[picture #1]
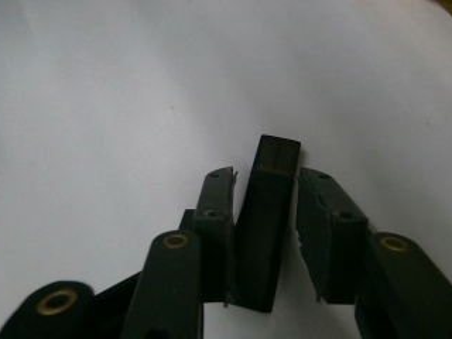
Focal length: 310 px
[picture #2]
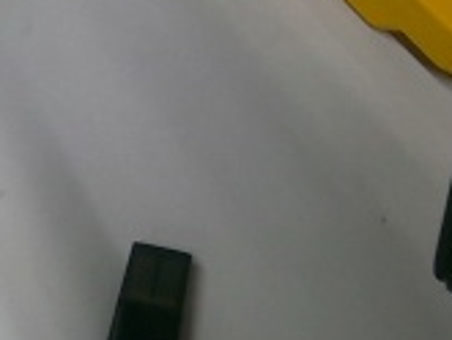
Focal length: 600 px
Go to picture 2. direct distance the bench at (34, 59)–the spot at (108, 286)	0.080 m
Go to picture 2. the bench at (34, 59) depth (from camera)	0.188 m
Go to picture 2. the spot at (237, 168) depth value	0.179 m
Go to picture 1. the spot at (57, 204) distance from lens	0.127 m
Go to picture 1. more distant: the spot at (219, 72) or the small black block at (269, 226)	the spot at (219, 72)
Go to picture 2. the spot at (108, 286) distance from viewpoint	0.160 m
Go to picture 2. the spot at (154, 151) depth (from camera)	0.178 m
